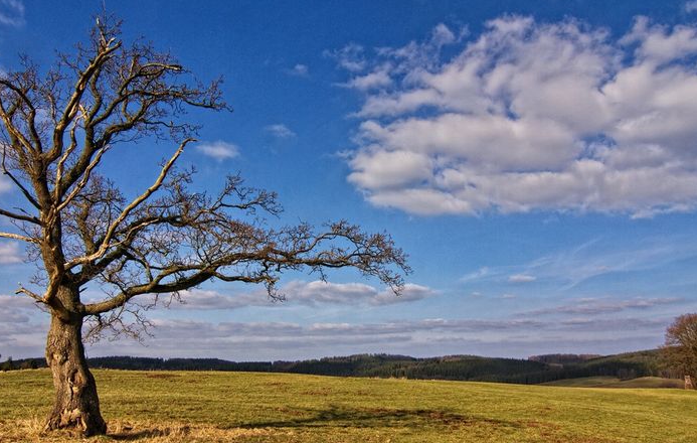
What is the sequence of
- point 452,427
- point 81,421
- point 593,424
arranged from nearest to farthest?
point 81,421 < point 452,427 < point 593,424

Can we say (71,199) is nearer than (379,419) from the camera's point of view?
Yes

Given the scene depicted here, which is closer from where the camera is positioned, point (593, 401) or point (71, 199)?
point (71, 199)

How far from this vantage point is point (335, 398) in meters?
32.7

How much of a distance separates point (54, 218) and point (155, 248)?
2.99 metres

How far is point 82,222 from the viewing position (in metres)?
16.9

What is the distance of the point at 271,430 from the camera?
18118 millimetres

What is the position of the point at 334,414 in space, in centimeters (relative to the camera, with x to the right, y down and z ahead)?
(-74, 924, 2450)

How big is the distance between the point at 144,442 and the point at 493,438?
12951mm

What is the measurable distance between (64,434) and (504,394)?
36444mm

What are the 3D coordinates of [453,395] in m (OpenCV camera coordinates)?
(7.62, 12.93, 38.88)

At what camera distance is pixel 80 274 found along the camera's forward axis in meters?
15.6

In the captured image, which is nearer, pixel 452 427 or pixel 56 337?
pixel 56 337

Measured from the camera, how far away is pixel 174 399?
26666mm

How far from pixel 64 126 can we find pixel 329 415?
16637 millimetres

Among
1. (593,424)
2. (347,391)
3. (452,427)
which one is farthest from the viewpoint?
(347,391)

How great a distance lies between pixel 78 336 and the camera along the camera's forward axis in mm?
15320

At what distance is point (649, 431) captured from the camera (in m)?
26.2

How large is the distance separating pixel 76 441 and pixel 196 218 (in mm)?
7246

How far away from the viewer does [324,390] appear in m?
37.5

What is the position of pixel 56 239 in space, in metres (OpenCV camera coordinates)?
(-8.69, 0.53, 14.75)

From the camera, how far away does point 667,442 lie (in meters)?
22.9

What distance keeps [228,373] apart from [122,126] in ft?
123
